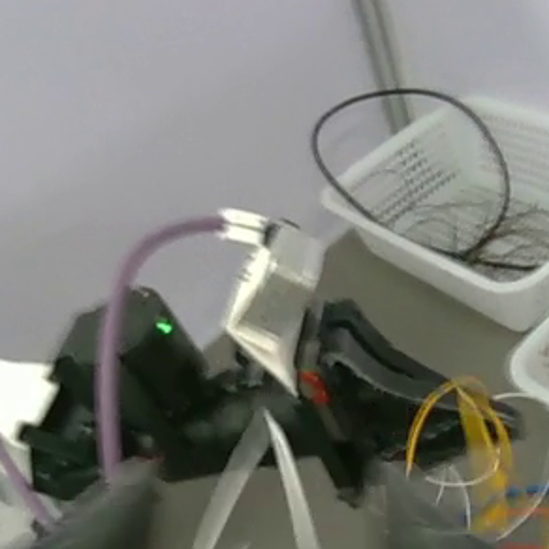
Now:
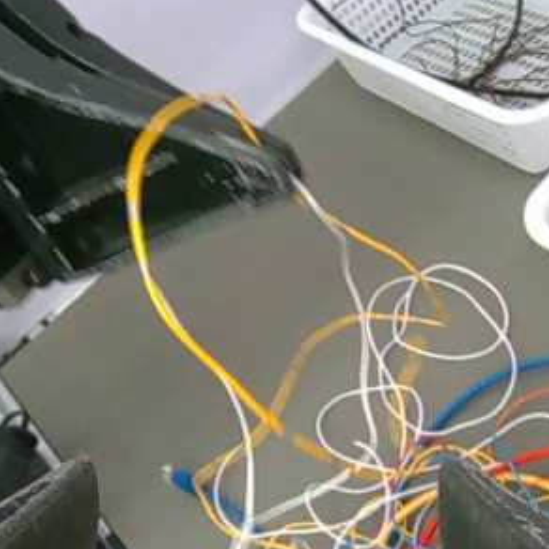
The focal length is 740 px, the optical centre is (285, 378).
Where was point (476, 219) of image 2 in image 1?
[471, 367]
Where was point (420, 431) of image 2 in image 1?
hidden
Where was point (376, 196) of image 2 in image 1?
hidden
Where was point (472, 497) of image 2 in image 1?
on the gripper
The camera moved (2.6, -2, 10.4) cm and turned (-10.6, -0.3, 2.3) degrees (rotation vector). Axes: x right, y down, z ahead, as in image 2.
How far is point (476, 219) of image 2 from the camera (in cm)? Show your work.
Same point in image 1: (471, 367)
Lens distortion: small
Without the rotation = (471, 367) rotated by (10.6, 0.3, -2.3) degrees = (476, 220)
Shift in y = 220 − 219 = 1 px, too small to triangulate
Depth by eye ≈ 67.2 cm
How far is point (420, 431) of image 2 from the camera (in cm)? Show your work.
Same point in image 1: hidden, so can't triangulate
Depth by eye ≈ 57.8 cm
